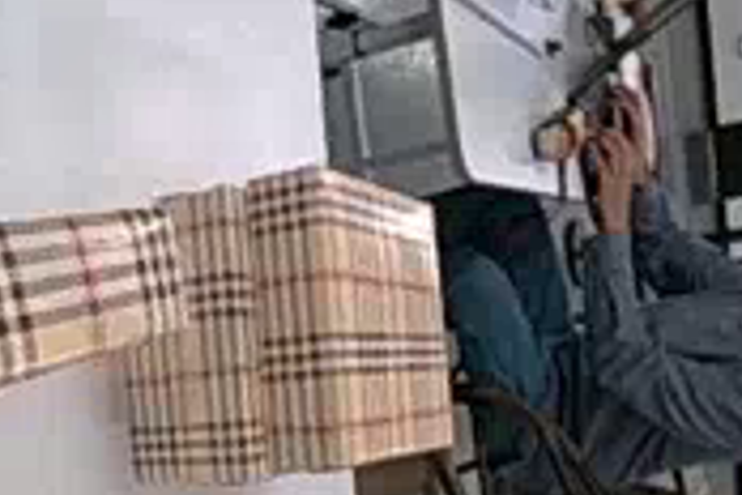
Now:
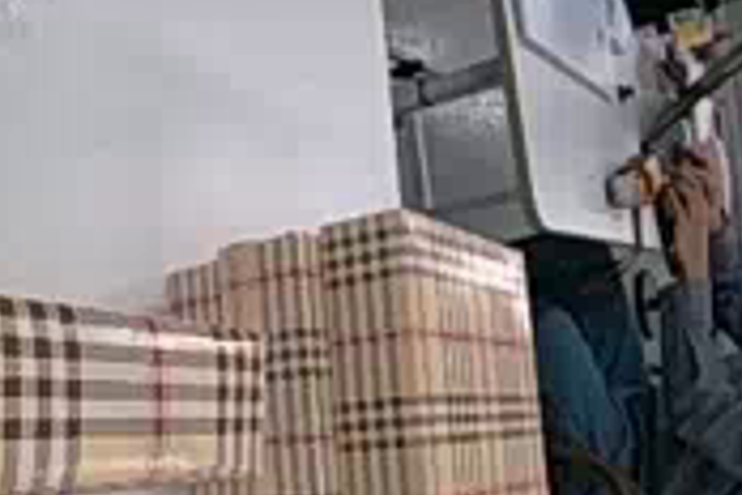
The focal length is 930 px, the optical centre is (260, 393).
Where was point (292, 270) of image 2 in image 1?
[220, 220]
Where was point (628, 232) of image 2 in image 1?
[554, 184]
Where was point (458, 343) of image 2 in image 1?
[369, 286]
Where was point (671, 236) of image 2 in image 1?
[594, 188]
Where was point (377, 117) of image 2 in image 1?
[304, 76]
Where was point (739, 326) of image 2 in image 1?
[661, 276]
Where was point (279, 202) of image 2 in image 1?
[212, 154]
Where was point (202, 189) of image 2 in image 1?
[140, 144]
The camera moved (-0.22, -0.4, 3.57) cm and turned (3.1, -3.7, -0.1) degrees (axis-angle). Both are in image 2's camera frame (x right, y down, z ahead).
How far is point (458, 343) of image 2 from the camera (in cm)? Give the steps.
Match in image 1: (369, 286)
Lens distortion: small
Without the rotation = (369, 286) rotated by (-3.1, 3.7, 0.1) degrees = (430, 336)
Shift in x = 430 - 458 = -28 px
Pixels from centre = 430 - 260 = 170 px
Depth = (focal length * move right - pixels from centre * move ahead) / shift = (930 * (-0.22) - 170 * 3.57) / (-28) = (-204.6 - 606.9) / (-28) = -811.5 / (-28) = 29.0 cm
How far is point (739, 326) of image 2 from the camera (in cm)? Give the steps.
Match in image 1: (661, 276)
Lens distortion: small
Without the rotation = (661, 276) rotated by (-3.1, 3.7, 0.1) degrees = (732, 325)
Shift in x = 732 - 739 = -7 px, too small to triangulate
Estimated depth ~ 176.7 cm
